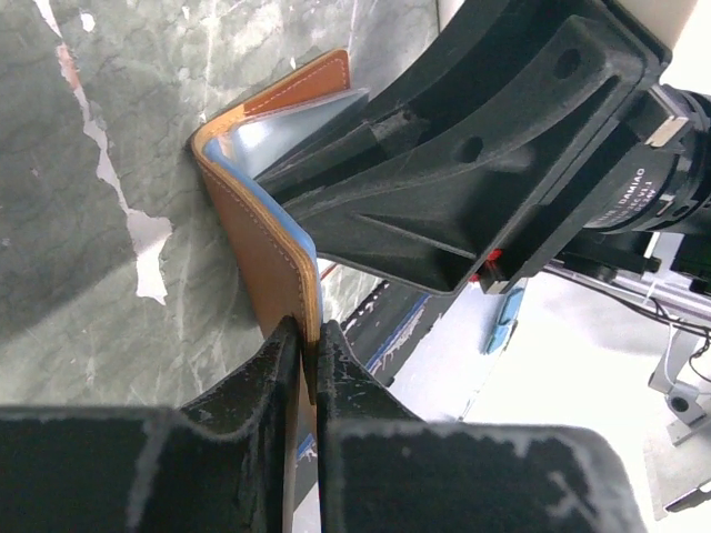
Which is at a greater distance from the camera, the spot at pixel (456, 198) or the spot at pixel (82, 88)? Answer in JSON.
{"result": "spot at pixel (456, 198)"}

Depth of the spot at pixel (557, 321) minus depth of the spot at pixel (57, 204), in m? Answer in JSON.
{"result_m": 0.927}

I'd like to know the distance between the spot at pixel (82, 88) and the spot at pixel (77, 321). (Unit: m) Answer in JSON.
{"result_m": 0.068}

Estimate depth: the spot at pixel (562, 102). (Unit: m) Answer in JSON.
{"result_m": 0.127}

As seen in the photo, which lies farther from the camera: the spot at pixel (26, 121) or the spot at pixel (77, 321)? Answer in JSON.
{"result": "spot at pixel (77, 321)"}

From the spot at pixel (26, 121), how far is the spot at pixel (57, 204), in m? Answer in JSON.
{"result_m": 0.023}

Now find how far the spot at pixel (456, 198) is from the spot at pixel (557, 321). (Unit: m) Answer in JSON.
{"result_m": 0.980}

